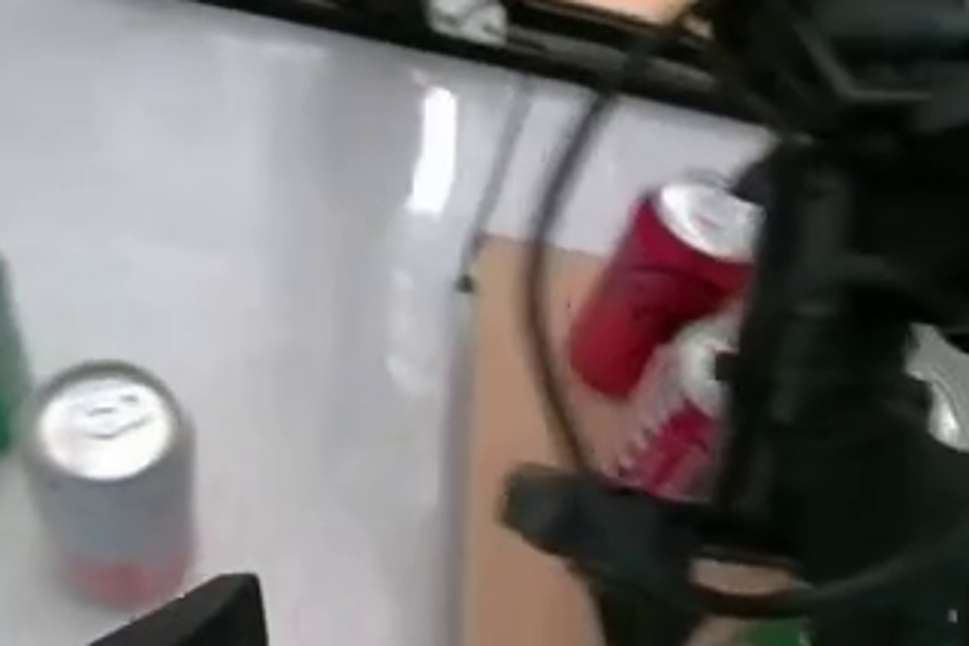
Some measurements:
1. If this image were displayed normally, would the red can at (674,279) show up on the right or left half?
a: right
b: left
a
2. To shift a digital zoom from framing the silver can at (104,424) to framing the red can at (674,279), which horizontal direction must the view pan in the image, left or right?
a: right
b: left
a
3. Suppose the image is mirrored across its vertical midline. Is the silver can at (104,424) then right or left of centre?
a: right
b: left
a
